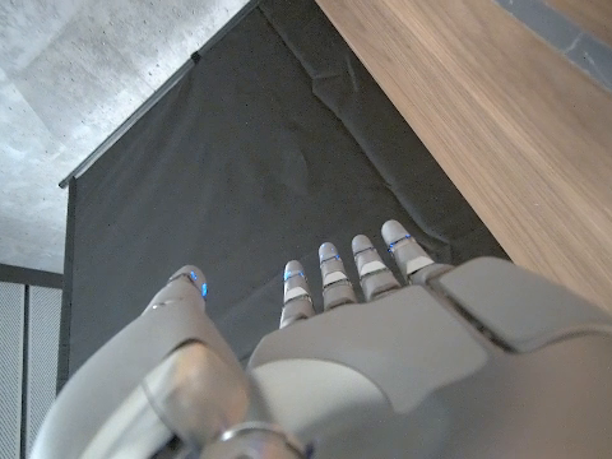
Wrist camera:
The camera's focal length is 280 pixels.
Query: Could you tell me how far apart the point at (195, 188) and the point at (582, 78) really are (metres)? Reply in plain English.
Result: The point at (195, 188) and the point at (582, 78) sit about 0.609 metres from each other.
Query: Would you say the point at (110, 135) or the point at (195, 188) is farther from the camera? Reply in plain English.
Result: Out of the point at (110, 135) and the point at (195, 188), the one further from the camera is the point at (110, 135).
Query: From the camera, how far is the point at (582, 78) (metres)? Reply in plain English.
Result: Relative to the camera, the point at (582, 78) sits at a depth of 0.183 metres.
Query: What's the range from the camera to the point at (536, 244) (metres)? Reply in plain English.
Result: The range from the camera to the point at (536, 244) is 0.312 metres.
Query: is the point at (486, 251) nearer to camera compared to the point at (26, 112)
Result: yes
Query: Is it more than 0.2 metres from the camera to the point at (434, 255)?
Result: yes
